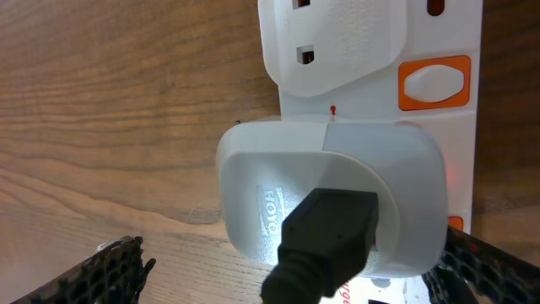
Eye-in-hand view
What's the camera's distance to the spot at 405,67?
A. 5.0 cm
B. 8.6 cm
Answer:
B.
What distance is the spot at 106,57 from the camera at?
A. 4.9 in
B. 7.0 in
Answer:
B.
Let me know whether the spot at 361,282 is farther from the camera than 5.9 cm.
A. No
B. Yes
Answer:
B.
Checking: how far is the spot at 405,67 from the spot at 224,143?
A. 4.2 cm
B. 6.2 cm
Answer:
B.
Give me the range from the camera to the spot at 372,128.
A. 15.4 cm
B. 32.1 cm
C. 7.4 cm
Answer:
C.
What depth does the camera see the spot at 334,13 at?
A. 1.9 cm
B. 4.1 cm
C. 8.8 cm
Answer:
C.
